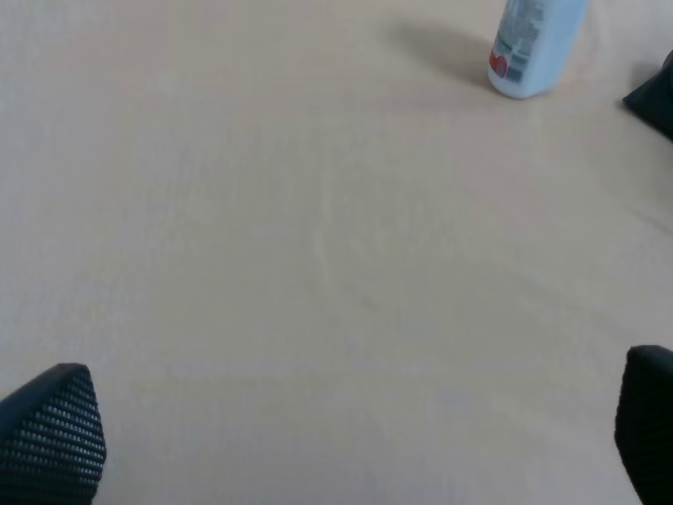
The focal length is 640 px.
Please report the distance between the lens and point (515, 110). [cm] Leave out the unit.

49.6

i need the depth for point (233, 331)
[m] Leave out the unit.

0.388

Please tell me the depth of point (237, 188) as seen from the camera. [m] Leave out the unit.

0.448

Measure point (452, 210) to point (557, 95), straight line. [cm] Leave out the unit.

14.8

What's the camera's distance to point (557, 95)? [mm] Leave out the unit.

507

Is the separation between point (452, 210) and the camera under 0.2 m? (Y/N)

N.

